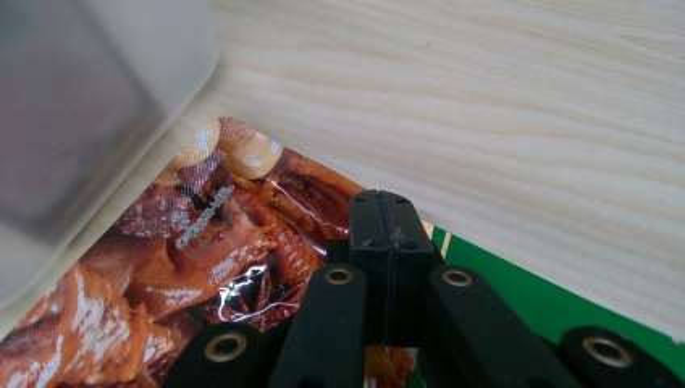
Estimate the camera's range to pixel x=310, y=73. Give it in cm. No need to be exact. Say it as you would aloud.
Fifteen centimetres.
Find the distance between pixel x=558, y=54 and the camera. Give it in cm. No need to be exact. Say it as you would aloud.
Fifteen centimetres.
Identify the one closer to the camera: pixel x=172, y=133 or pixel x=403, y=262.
Pixel x=403, y=262.
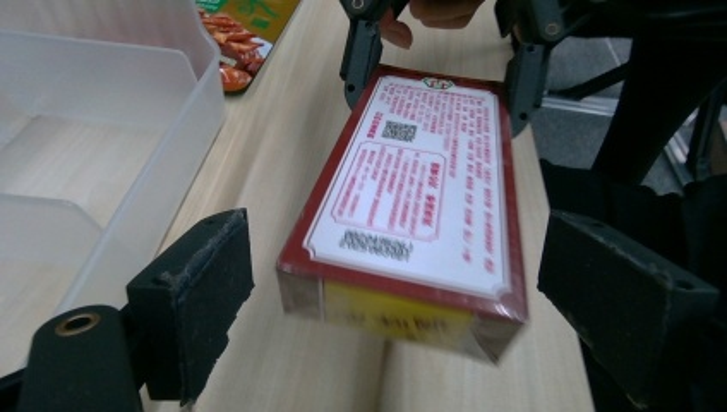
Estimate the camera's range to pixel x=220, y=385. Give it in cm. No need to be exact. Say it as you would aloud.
Sixteen centimetres.
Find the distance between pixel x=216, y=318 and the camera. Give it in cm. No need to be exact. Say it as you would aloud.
Seven centimetres.
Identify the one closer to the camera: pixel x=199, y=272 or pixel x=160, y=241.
Pixel x=199, y=272.
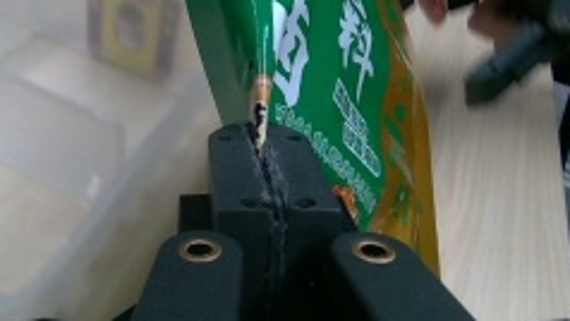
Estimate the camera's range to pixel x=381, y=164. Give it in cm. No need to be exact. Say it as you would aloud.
Seventeen centimetres.
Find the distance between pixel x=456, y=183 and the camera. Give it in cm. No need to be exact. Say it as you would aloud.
Thirty-two centimetres.
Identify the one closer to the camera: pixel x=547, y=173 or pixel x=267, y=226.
Pixel x=267, y=226.
